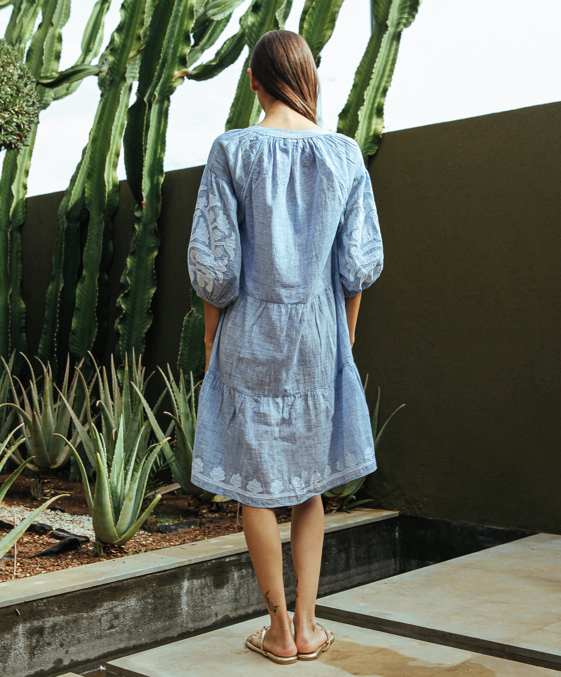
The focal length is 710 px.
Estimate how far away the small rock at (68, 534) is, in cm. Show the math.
Opposite edges: (52, 530), (88, 541)
Physical size ≈ 14.5 cm
Apparent size = √((88 − 52)² + (541 − 530)²) = 38 px
Depth = focal length × physical size ÷ apparent size = 710 × 14.5 ÷ 38 = 270.9 cm
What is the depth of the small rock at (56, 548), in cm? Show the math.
Opposite edges: (30, 556), (89, 539)
Physical size ≈ 21.6 cm
Apparent size = √((89 − 30)² + (556 − 539)²) = 61 px
Depth = focal length × physical size ÷ apparent size = 710 × 21.6 ÷ 61 = 251.4 cm
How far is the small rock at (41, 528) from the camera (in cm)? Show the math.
Opposite edges: (30, 524), (52, 530)
Physical size ≈ 8.8 cm
Apparent size = √((52 − 30)² + (530 − 524)²) = 23 px
Depth = focal length × physical size ÷ apparent size = 710 × 8.8 ÷ 23 = 271.7 cm
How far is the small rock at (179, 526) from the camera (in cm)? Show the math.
Opposite edges: (156, 530), (198, 524)
Physical size ≈ 17.3 cm
Apparent size = √((198 − 156)² + (530 − 524)²) = 42 px
Depth = focal length × physical size ÷ apparent size = 710 × 17.3 ÷ 42 = 292.5 cm
